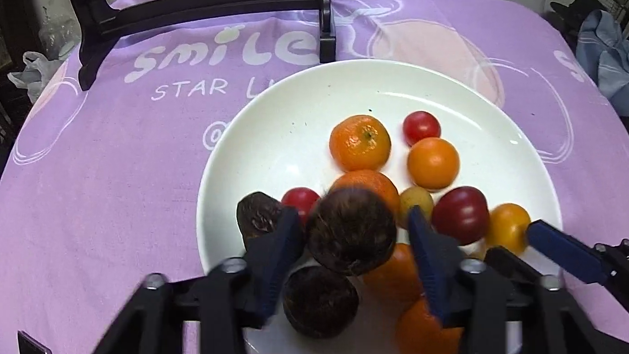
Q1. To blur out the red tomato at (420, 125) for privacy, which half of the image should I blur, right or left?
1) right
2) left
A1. 1)

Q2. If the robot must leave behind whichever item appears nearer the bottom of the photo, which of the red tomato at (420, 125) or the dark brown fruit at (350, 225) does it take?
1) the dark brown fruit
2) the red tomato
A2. 2)

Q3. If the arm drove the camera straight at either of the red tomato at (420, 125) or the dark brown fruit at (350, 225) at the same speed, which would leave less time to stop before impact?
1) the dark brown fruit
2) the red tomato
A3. 1)

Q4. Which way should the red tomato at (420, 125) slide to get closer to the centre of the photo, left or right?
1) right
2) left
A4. 2)

